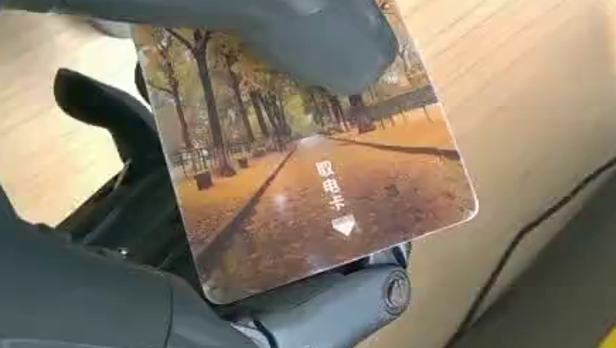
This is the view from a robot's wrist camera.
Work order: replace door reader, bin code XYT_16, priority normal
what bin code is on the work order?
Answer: The bin code on the work order is XYT_16.
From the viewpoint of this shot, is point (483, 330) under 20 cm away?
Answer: no
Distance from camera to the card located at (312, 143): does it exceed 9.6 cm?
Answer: yes
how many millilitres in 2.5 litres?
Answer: 2500 millilitres
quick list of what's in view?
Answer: Dark robotic fingers, a card with an autumn tree-lined path on it, a light wood-look surface and a thin dark line that may be a cable.
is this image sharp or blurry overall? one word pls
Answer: Blurry
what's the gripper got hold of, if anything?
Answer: A card with a printed photo
